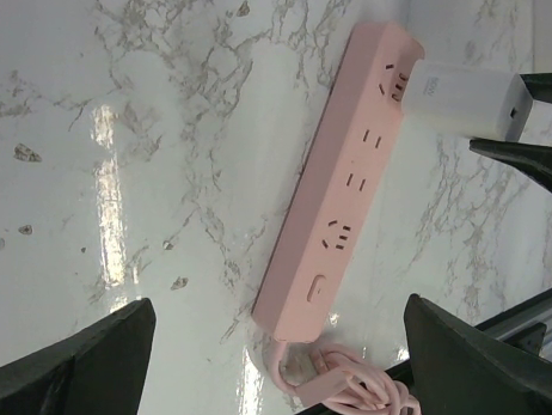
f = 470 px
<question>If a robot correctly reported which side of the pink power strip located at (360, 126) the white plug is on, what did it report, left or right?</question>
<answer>right</answer>
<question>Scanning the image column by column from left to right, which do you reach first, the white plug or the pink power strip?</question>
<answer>the pink power strip</answer>
